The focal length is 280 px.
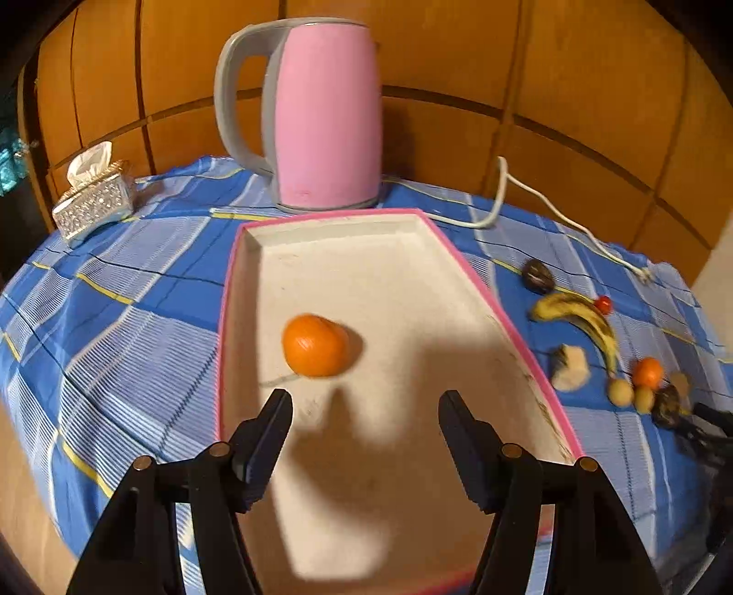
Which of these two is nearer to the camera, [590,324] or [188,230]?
[590,324]

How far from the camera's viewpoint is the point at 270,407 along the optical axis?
3.77 inches

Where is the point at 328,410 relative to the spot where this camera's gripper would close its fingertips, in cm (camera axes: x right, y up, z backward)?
(-2.1, -1.9, -3.0)

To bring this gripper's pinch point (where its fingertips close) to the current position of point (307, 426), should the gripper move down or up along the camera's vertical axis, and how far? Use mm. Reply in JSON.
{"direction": "down", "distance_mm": 27}

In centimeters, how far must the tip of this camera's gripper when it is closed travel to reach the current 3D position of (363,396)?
3.9

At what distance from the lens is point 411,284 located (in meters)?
0.240

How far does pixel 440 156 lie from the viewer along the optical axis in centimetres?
40.5

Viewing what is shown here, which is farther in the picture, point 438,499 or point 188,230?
point 188,230

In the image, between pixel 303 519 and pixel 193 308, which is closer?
pixel 303 519

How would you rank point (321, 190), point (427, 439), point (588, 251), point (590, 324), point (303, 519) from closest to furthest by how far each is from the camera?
point (303, 519), point (427, 439), point (590, 324), point (321, 190), point (588, 251)

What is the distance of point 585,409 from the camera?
0.168m

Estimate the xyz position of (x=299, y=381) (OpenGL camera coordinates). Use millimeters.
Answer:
(-41, -39, -171)

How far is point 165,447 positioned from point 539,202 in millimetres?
595

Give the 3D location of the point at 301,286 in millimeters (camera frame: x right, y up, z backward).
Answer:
(-53, 27, -230)

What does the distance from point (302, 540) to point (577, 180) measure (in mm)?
613

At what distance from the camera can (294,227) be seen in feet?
0.854

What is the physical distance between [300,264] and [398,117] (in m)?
0.322

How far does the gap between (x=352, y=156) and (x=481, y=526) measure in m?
0.338

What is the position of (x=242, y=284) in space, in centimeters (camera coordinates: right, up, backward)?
(-9.8, 2.8, -21.2)

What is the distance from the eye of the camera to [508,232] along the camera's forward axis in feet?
1.127

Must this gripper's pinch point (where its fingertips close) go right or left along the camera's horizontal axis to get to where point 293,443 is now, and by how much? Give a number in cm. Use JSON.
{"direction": "left", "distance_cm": 3.9}

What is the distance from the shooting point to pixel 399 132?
15.22 inches

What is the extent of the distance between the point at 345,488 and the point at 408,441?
0.045m

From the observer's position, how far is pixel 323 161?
262 millimetres

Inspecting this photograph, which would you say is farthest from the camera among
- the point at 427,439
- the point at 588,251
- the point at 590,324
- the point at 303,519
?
the point at 588,251

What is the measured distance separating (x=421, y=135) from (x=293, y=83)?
0.259 metres

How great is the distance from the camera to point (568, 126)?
0.962 ft
